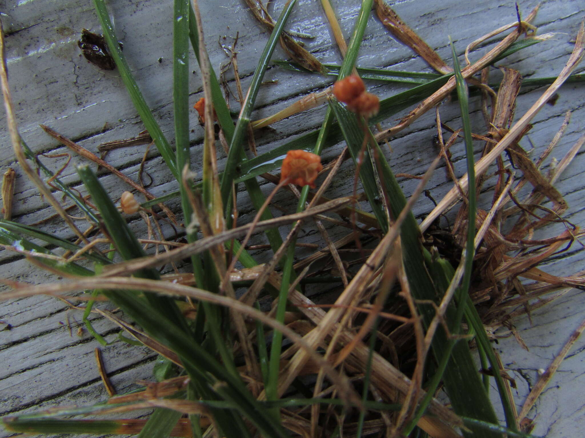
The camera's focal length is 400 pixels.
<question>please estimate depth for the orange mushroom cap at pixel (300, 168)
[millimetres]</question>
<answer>79</answer>
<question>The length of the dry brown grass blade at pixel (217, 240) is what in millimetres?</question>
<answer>42</answer>
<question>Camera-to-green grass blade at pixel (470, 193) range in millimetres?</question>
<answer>78</answer>
